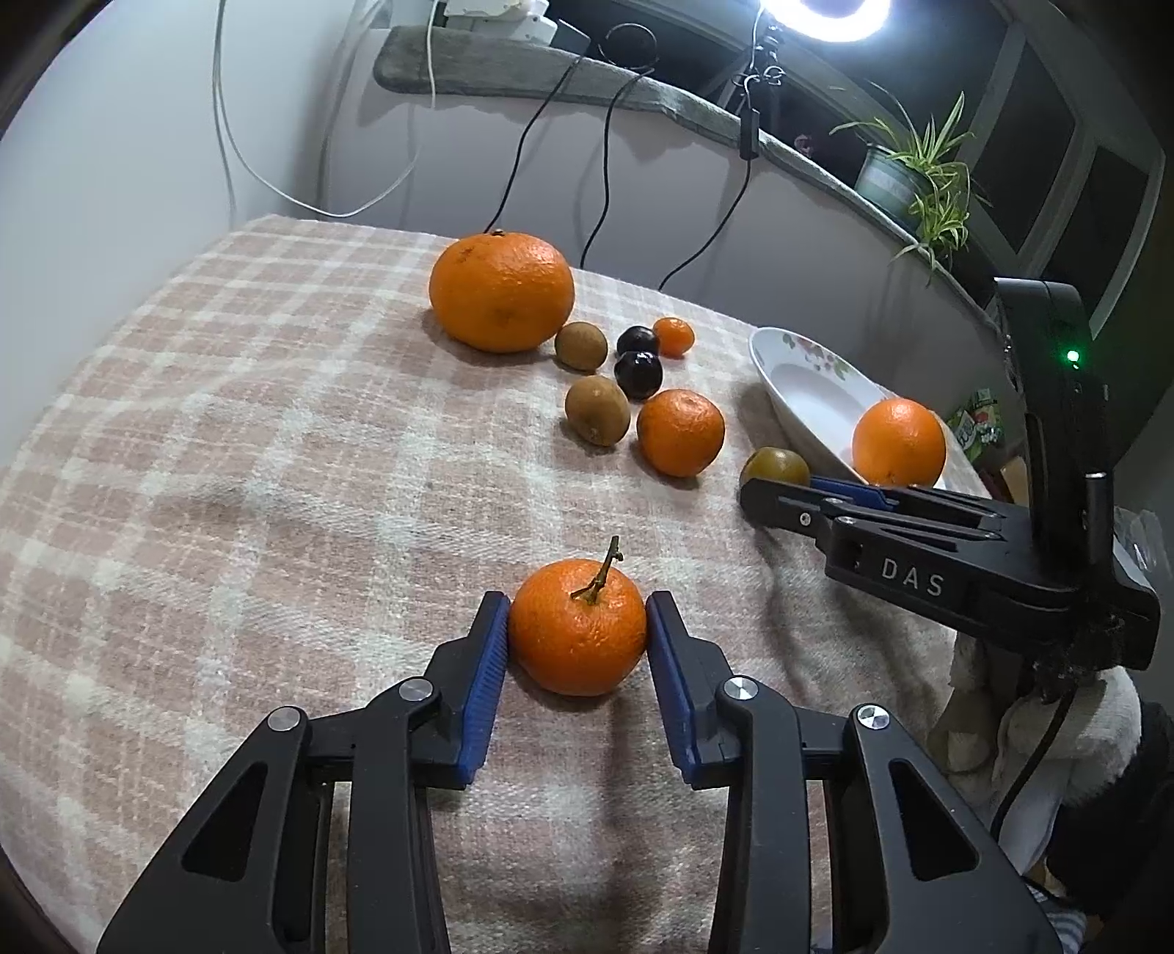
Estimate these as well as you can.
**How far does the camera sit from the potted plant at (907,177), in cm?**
About 42.0 cm.

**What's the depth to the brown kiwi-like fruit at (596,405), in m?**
About 0.181 m.

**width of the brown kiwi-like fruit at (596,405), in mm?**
About 30 mm.

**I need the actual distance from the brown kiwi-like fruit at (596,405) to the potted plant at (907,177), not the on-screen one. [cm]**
About 69.7 cm.

